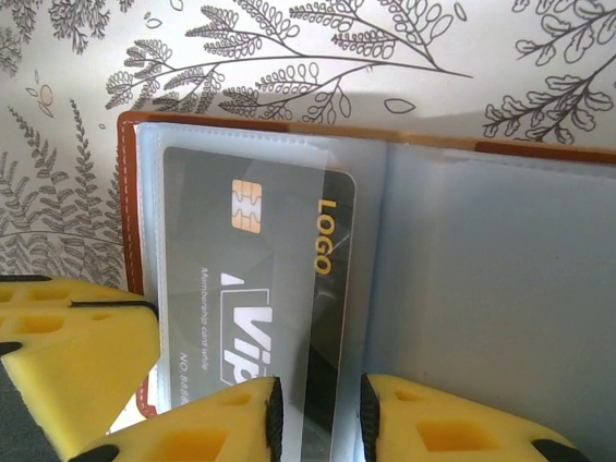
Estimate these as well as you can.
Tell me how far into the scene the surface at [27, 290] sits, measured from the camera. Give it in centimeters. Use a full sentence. The distance between the lens and the surface at [27, 290] is 12.4 cm.
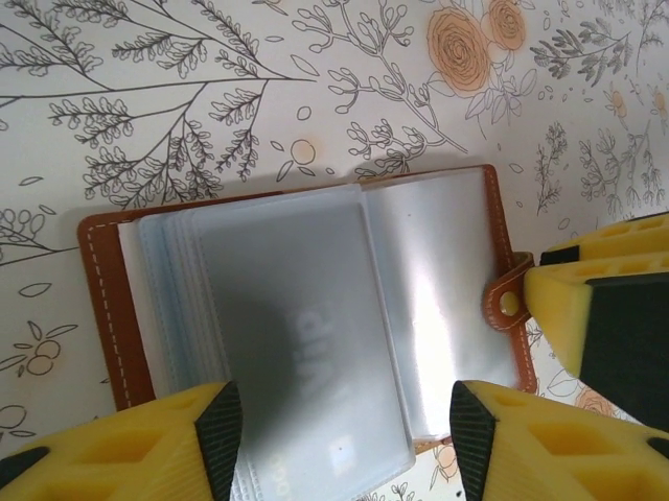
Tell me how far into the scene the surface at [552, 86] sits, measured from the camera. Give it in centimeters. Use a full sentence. The distance between the lens and the surface at [552, 86] is 21.7 cm.
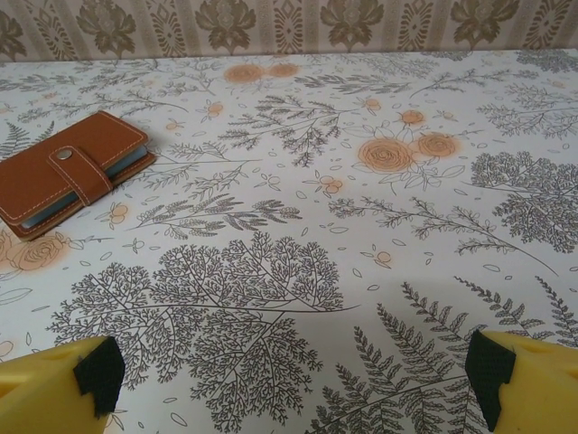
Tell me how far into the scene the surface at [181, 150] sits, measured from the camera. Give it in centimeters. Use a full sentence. The distance between the lens and the surface at [181, 150] is 27.9 cm.
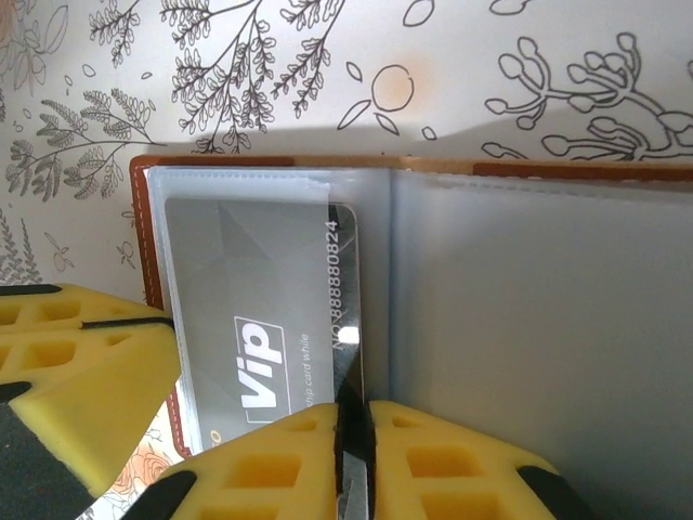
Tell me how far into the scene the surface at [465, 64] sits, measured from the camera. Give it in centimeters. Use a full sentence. The distance between the lens and the surface at [465, 64] is 7.5 cm.
